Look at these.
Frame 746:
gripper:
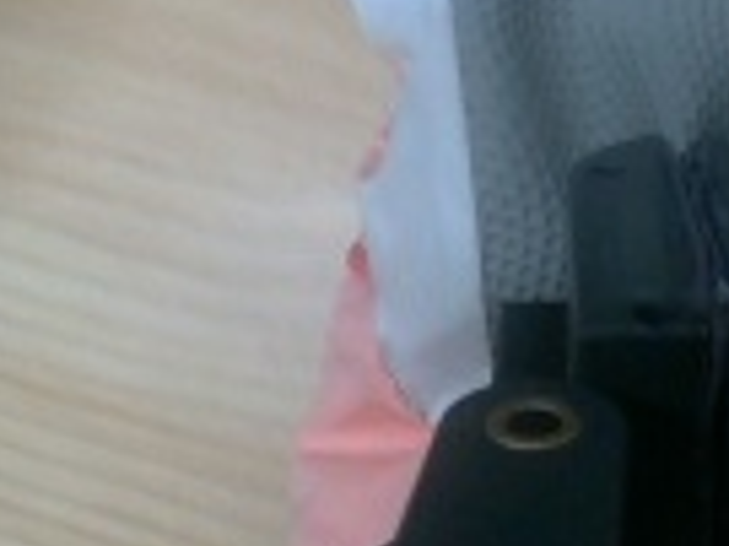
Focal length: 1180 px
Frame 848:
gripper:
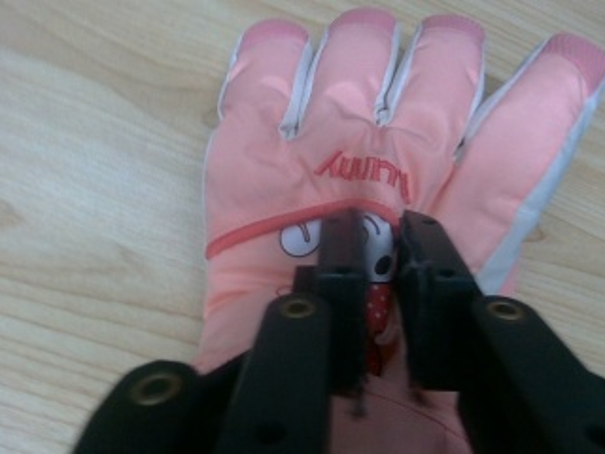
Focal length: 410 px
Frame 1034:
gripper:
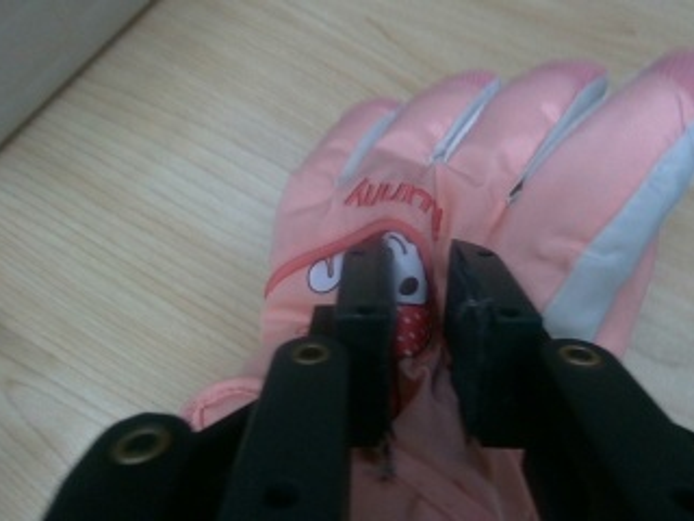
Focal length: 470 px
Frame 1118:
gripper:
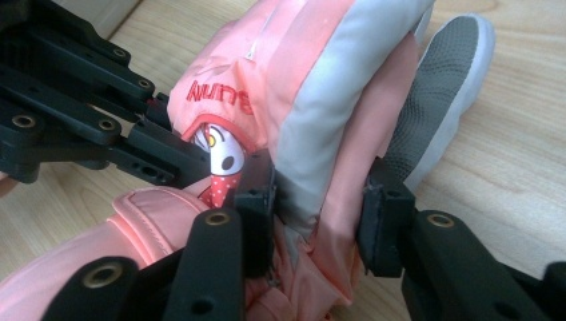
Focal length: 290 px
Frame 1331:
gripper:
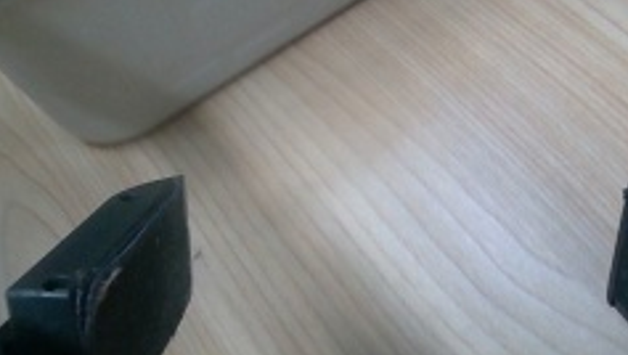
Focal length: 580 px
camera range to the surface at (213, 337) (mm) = 168
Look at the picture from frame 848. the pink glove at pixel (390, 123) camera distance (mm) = 132
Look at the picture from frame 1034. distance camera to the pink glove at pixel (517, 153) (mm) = 116
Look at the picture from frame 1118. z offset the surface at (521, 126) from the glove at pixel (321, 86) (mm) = 67
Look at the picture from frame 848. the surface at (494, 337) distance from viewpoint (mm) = 61
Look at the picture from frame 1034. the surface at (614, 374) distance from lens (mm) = 65
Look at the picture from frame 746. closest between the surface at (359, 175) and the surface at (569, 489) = surface at (569, 489)
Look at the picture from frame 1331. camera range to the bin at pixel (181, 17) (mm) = 187
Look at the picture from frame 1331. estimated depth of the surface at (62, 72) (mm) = 180
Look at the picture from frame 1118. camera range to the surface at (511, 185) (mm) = 127
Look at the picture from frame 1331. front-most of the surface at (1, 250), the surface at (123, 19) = surface at (123, 19)
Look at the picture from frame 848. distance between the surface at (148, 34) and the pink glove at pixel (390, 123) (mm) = 94
